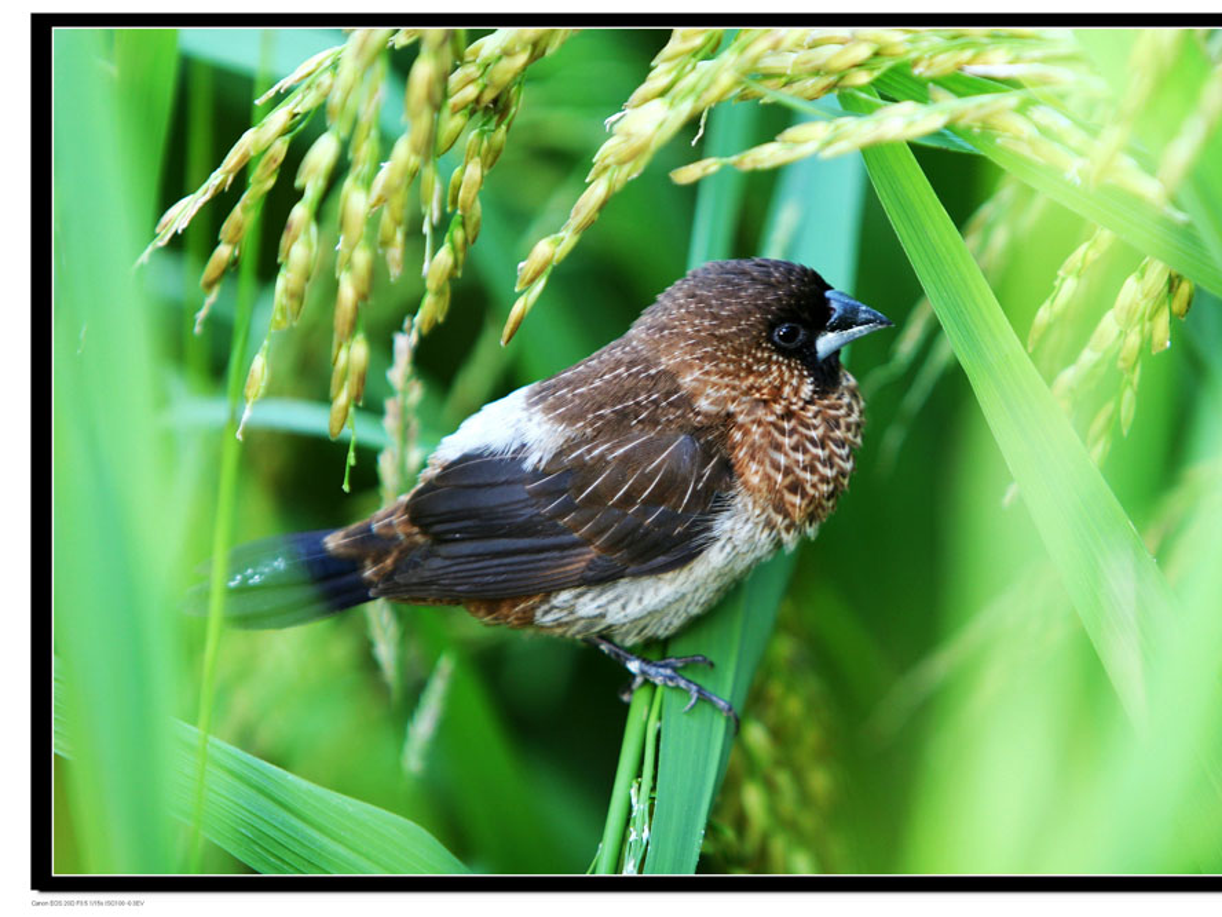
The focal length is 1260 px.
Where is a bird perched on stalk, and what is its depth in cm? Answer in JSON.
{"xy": [611, 479], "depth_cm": 20.2}
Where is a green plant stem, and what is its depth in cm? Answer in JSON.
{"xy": [229, 477], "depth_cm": 16.6}
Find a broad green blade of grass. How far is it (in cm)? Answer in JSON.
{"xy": [112, 449], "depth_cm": 15.8}
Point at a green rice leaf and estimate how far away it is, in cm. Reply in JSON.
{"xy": [1074, 501], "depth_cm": 16.4}
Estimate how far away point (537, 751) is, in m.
0.240
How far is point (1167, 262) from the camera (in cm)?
15.9
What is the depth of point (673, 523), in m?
0.199
